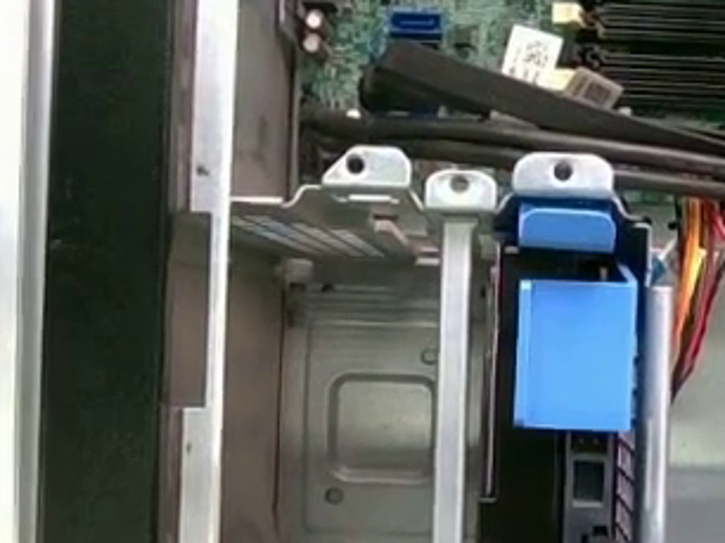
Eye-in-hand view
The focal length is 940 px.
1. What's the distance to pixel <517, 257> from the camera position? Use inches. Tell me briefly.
Along the camera's viewing axis, pixel <517, 257> is 6.5 inches out.
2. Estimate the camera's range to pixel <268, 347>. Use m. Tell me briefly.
The camera sees pixel <268, 347> at a depth of 0.302 meters.
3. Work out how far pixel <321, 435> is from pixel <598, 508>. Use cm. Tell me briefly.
The vector from pixel <321, 435> to pixel <598, 508> has a length of 16.7 centimeters.
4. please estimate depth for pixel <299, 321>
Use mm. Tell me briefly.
The depth of pixel <299, 321> is 322 millimeters.
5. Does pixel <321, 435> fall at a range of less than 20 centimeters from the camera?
No.
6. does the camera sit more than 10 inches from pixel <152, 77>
No.
